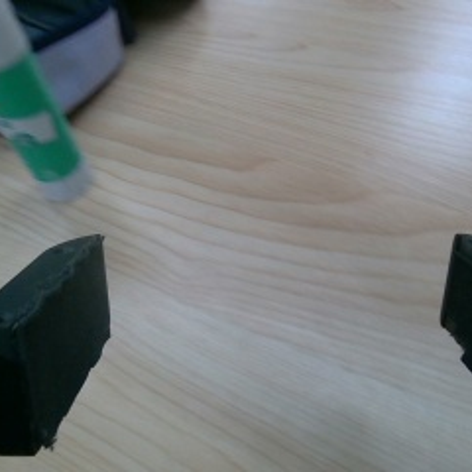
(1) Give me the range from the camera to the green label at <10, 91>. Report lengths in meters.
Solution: roughly 0.155 meters
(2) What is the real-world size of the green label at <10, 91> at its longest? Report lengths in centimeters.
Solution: roughly 5.0 centimeters
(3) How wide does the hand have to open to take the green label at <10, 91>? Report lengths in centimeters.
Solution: roughly 2.4 centimeters
